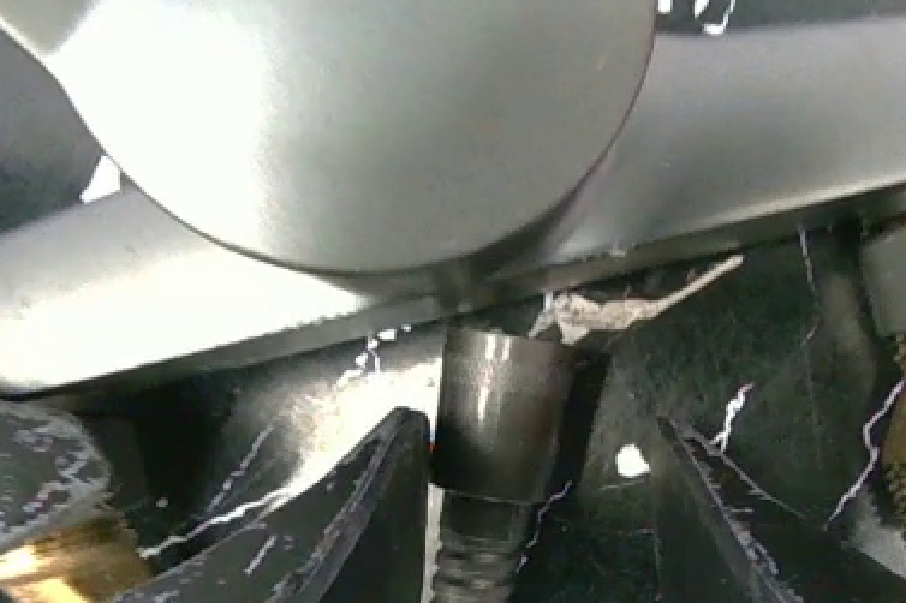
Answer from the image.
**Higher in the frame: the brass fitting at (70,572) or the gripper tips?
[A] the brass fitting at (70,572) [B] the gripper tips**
B

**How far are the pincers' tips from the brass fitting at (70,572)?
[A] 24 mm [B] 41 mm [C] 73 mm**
C

